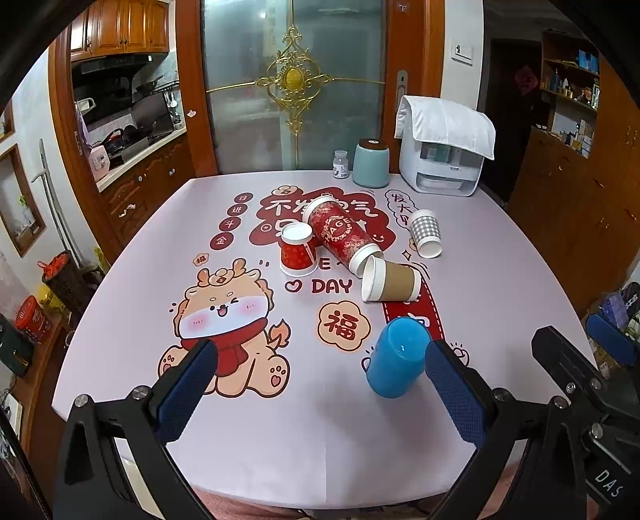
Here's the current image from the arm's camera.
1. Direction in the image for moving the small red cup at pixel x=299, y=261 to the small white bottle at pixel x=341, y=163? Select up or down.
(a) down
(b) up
b
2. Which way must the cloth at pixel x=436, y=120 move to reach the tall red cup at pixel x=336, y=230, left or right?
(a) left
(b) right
a
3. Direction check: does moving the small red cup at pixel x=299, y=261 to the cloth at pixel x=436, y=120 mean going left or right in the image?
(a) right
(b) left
a
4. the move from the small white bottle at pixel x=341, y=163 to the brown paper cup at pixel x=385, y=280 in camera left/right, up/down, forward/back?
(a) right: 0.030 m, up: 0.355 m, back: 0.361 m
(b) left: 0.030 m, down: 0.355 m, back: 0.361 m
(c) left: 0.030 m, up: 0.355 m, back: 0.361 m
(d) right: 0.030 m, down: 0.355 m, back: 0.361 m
d
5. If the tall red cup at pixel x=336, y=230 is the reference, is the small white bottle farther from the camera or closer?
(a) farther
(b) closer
a
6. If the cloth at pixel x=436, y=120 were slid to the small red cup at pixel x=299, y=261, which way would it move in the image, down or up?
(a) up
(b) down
b
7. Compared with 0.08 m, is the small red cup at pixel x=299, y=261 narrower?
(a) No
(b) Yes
b
